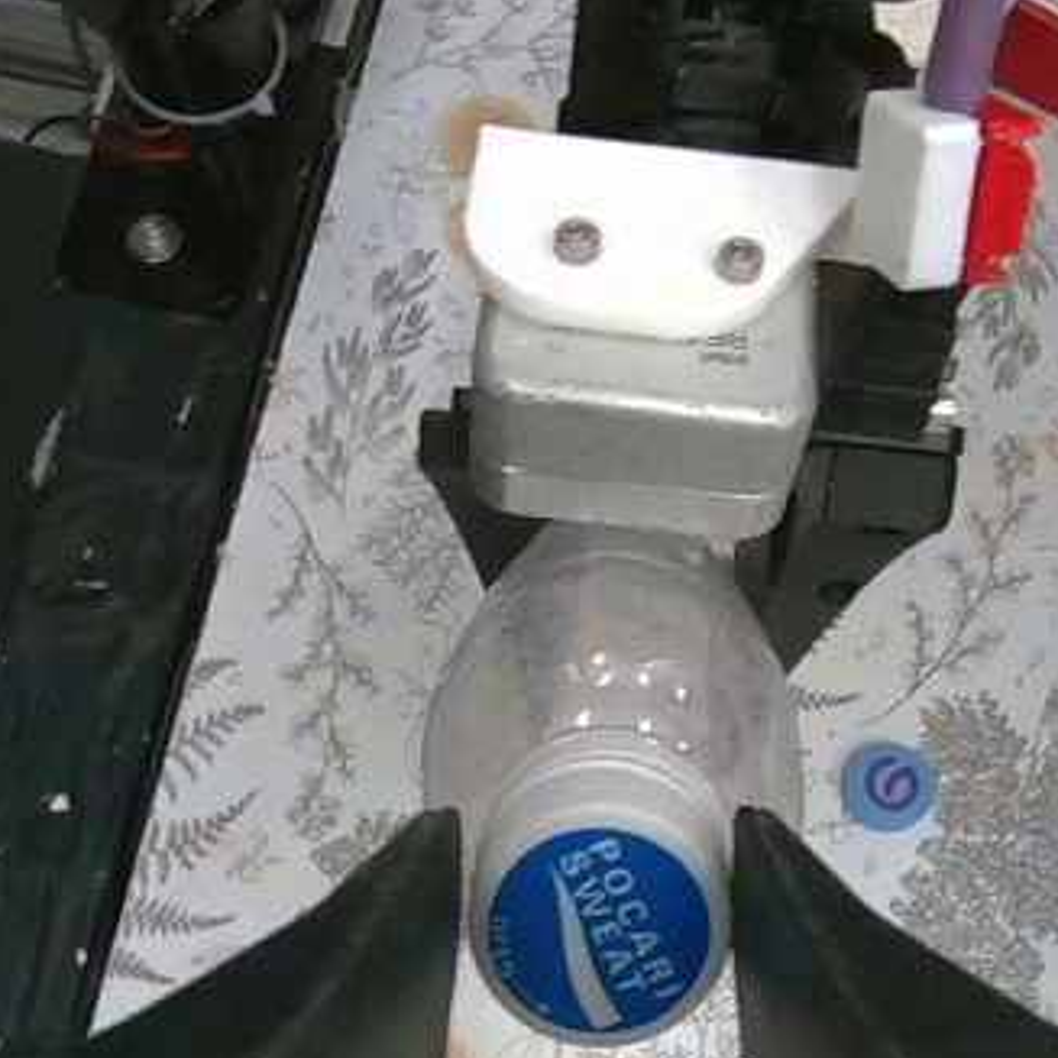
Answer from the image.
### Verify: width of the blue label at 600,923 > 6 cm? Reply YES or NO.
NO

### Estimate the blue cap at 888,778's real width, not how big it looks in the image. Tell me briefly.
Around 3.3 cm across.

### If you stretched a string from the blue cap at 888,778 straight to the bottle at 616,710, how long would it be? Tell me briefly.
Around 29.3 cm, point to point.

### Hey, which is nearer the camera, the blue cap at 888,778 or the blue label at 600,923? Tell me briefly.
The blue label, by the look of it.

